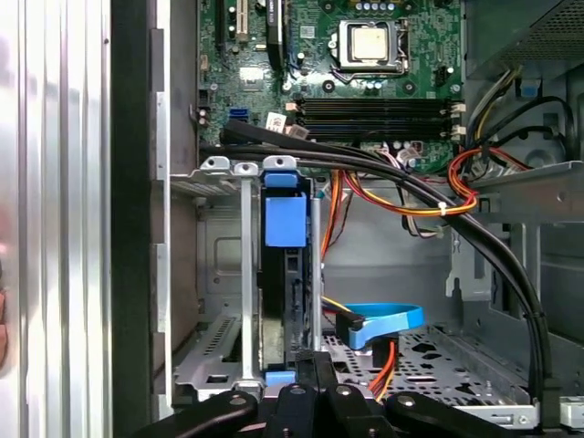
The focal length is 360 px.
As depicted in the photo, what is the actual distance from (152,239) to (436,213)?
18.4 centimetres

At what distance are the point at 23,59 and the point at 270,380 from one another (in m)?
0.38

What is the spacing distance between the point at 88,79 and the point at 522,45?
15.22 inches

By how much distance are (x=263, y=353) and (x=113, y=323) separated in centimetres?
7.7

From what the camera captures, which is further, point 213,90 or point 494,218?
point 213,90

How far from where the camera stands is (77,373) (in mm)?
347

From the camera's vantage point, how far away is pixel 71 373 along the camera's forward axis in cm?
34.6

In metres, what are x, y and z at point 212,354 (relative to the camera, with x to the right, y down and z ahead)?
(-0.052, 0.085, 0.234)

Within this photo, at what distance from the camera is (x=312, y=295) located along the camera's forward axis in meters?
0.20

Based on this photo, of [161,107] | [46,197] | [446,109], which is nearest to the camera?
[161,107]

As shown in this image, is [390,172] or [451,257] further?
[451,257]

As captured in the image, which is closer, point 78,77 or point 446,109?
point 446,109

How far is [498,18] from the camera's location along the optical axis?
0.29 m

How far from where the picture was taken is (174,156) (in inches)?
10.82

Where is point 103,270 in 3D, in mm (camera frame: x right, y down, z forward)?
(-183, 46, 347)

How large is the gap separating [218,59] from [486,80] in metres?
0.26

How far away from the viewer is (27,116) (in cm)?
34.7

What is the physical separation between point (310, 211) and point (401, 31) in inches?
9.18

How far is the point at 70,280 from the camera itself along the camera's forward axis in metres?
0.35

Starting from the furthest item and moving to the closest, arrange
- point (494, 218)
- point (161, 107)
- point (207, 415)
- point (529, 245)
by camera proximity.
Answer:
point (494, 218)
point (529, 245)
point (161, 107)
point (207, 415)

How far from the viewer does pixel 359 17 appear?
1.097 ft

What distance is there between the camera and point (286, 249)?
0.641ft

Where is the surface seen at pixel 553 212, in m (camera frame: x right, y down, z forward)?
(0.162, -0.007, 0.222)
